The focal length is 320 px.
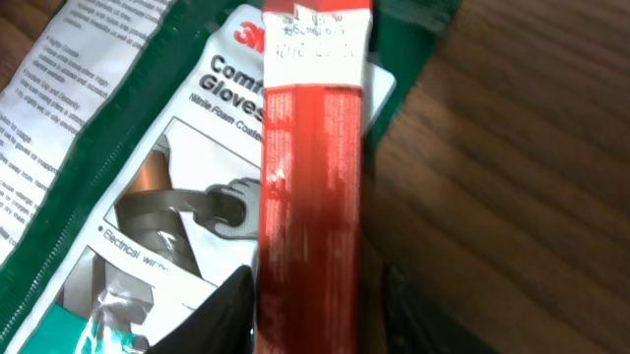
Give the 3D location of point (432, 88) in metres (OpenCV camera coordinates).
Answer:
(0.039, -0.028, 0.103)

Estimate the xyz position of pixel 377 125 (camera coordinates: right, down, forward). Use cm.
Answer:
(2.0, -1.6, 9.9)

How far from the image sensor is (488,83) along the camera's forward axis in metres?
0.10

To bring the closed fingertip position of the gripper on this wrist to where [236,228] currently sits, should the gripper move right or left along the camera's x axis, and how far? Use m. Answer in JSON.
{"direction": "left", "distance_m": 0.023}

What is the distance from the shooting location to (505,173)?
0.10 meters

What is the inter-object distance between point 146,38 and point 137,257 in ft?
0.24

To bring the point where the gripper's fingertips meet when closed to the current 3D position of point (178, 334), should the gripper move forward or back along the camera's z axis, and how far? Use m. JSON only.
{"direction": "back", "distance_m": 0.036}

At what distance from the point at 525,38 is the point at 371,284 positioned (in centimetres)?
9.2

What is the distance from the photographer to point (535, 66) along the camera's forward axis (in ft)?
0.33

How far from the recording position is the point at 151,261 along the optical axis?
9.4 centimetres

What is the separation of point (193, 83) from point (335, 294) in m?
0.08

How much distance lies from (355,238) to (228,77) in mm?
63

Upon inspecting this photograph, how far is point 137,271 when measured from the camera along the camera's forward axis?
0.09 meters

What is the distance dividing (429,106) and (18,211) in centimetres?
14.0

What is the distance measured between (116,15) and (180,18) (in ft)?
0.09

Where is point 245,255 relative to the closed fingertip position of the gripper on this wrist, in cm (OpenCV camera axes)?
(-2.0, -1.1, 0.1)

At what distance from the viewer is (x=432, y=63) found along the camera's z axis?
10.4 centimetres

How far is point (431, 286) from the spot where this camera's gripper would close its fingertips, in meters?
0.04

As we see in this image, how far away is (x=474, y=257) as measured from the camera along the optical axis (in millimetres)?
94

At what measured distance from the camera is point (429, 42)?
0.10 metres

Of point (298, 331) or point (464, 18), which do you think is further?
point (464, 18)

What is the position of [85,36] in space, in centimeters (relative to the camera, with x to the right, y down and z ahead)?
(-8.3, -5.1, 11.5)

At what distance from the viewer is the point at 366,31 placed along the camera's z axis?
0.09 m
